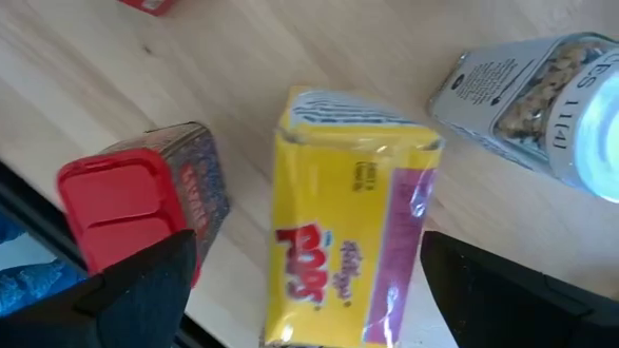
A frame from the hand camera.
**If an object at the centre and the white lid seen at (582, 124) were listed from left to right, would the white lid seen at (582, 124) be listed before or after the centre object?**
After

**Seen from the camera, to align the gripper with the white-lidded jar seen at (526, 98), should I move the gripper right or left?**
Right

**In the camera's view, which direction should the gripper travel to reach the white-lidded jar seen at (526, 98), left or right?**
Right

